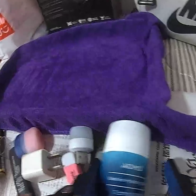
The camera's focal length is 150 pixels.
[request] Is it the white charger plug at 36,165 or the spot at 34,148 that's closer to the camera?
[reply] the white charger plug at 36,165
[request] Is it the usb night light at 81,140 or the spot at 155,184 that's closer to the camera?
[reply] the spot at 155,184
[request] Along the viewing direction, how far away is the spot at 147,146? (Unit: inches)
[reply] 3.9 inches
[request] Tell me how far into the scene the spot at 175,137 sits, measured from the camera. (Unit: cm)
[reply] 10.2 centimetres
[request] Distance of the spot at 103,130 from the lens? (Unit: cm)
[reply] 12.9 centimetres
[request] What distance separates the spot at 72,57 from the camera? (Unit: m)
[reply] 0.256 metres
